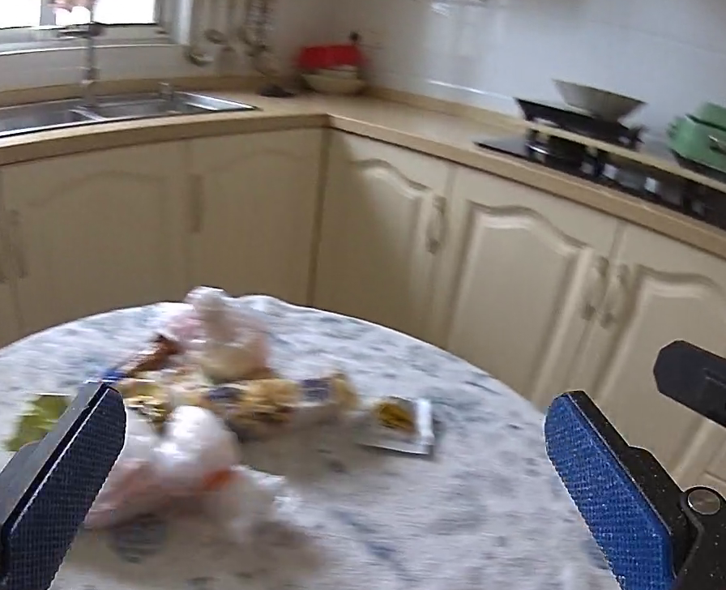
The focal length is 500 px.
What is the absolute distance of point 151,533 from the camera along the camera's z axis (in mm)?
279

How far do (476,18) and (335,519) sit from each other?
1.634 m

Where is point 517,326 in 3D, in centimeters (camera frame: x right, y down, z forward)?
(36.3, 7.7, 117.3)

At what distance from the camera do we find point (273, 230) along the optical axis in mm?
1354

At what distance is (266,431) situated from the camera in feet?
1.225

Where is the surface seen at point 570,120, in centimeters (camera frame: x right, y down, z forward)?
(47.4, -38.3, 104.2)

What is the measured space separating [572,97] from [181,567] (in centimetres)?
120.4

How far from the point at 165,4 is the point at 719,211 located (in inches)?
68.00

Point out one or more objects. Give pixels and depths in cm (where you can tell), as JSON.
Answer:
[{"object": "green pot", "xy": [724, 143], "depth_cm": 83.3}, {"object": "flat packet", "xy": [400, 422], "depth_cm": 41.3}, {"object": "sink", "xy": [88, 114]}]

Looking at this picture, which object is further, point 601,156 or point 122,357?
point 601,156

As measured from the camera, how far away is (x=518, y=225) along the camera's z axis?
1092 millimetres

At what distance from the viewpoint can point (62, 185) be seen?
33.55 inches

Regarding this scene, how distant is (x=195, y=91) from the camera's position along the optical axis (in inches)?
58.55

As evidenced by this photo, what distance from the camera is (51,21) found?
1135 millimetres

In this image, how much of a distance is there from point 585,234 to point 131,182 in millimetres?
952

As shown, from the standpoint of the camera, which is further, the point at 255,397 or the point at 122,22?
the point at 122,22

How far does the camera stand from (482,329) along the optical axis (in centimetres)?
124.0

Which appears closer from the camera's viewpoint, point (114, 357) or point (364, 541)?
point (364, 541)
